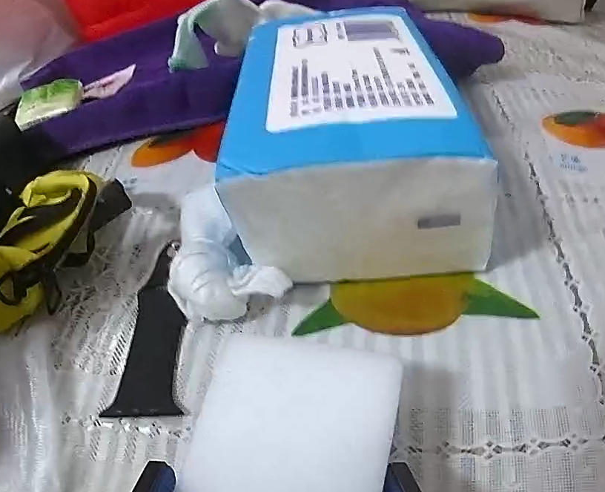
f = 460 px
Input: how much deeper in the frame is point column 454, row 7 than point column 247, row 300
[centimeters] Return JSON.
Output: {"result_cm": 23.9}
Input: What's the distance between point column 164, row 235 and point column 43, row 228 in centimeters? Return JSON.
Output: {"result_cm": 6.8}
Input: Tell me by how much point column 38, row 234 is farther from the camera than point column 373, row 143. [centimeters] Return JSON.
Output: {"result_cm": 7.2}
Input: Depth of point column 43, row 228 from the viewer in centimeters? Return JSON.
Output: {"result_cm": 21.3}
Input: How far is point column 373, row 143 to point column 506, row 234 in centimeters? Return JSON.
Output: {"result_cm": 7.9}
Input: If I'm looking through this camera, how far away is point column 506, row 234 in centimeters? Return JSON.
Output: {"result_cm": 17.9}
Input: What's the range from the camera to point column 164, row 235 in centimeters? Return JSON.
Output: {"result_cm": 21.6}
